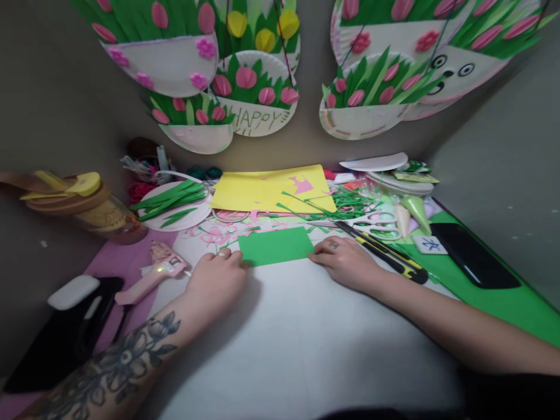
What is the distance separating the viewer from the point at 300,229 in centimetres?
41.1

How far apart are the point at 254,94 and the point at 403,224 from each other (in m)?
0.472

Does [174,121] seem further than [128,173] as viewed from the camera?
No

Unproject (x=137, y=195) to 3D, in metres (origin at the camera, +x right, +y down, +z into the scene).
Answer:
(-0.350, -0.048, 0.425)

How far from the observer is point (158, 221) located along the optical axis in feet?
1.293

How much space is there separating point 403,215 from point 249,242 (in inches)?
13.94

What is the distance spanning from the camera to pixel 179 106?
35.4cm

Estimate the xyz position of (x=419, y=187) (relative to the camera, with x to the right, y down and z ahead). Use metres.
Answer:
(0.337, -0.073, 0.473)

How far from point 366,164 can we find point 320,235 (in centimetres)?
30.5

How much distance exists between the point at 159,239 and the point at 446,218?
656 millimetres

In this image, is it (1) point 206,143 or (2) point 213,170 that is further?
(2) point 213,170

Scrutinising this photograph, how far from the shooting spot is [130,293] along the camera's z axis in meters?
0.269

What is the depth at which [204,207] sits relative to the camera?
420 millimetres

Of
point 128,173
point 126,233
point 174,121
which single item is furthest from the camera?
point 128,173

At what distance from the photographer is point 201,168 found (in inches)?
20.41

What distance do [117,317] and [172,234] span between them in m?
0.188

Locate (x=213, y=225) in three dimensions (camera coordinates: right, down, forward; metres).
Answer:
(-0.150, 0.045, 0.400)

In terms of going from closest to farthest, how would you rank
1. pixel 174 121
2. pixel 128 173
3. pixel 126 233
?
pixel 126 233
pixel 174 121
pixel 128 173

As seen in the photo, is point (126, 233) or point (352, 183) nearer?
point (126, 233)

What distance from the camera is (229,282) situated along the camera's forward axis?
0.236m

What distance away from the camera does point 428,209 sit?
451 millimetres

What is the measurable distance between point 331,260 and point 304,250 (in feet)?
0.266

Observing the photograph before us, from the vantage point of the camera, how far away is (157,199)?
16.57 inches
